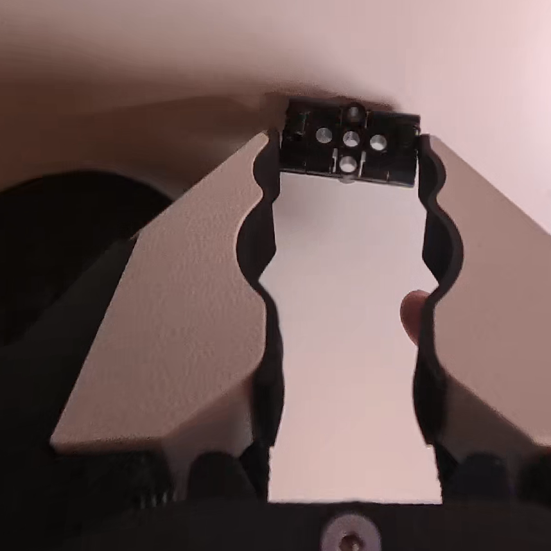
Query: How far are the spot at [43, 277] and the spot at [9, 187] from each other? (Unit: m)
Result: about 0.03 meters
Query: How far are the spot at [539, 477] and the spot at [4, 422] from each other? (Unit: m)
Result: about 0.07 meters
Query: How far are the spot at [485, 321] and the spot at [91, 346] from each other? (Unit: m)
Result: about 0.06 meters
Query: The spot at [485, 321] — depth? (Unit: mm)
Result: about 77 millimeters
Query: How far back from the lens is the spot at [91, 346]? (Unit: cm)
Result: about 8 centimeters
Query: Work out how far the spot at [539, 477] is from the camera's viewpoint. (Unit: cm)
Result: about 7 centimeters
